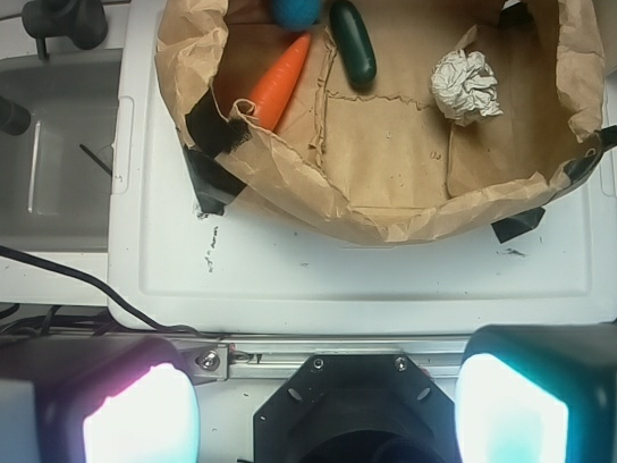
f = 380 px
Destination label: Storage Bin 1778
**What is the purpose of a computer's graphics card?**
A graphics card processes and renders images for output to a display.

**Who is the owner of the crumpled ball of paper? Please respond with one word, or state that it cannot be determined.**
Unknown

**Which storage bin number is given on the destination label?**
The destination label gives storage bin number 1778.

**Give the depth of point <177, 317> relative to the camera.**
~287mm

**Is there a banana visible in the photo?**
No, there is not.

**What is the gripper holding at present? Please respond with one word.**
Nothing

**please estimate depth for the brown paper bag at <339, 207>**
~178mm

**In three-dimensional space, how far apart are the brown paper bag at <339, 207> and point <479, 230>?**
~160mm

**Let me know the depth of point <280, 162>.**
~174mm

